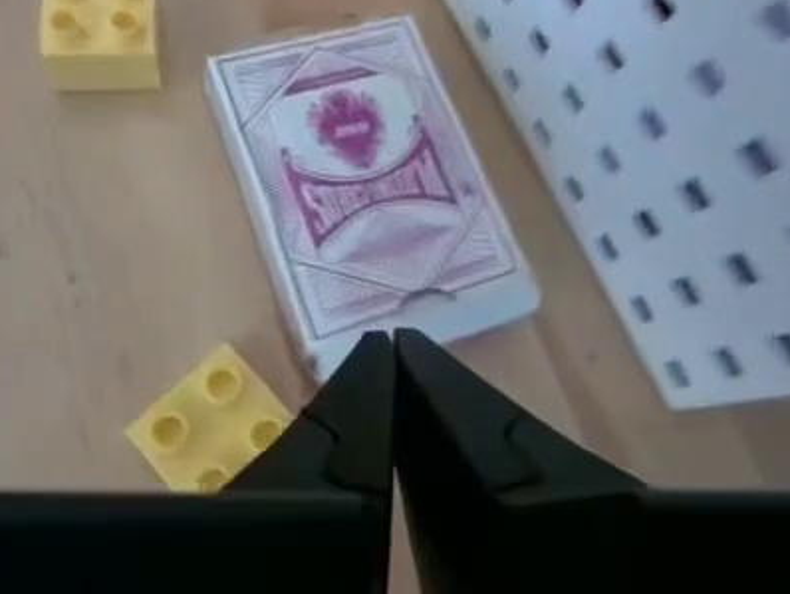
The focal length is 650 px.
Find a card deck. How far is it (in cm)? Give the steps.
Pixel: (370, 187)
Endpoints: (255, 227), (472, 149)
Span in the image = √((472 - 255)² + (227 - 149)²) = 231 px
True span ≈ 6.6 cm
Distance = focal length × true span / span in the image = 650 × 6.6 / 231 = 18.6 cm
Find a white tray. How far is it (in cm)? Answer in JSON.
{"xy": [727, 116], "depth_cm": 13.8}
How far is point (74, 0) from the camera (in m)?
0.183
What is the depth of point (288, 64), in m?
0.187
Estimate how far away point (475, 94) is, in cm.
21.7
